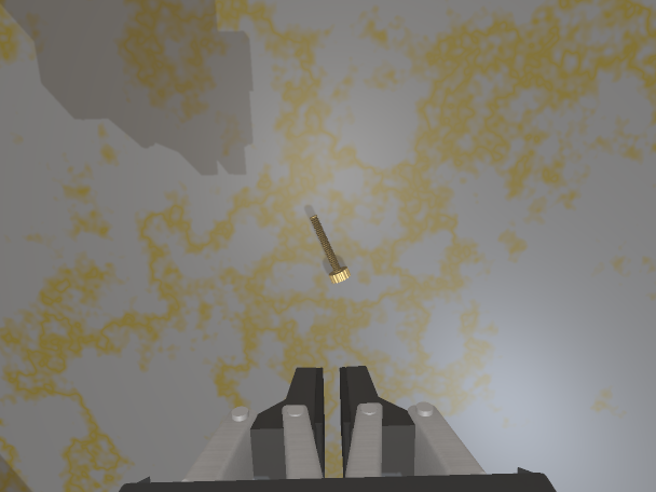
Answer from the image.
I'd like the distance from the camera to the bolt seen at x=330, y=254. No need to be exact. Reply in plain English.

In camera coordinates, the bolt seen at x=330, y=254 has a depth of 25 centimetres.

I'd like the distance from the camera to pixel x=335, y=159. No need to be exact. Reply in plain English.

In camera coordinates, pixel x=335, y=159 has a depth of 25 centimetres.

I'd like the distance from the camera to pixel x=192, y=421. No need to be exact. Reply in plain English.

In camera coordinates, pixel x=192, y=421 has a depth of 28 centimetres.

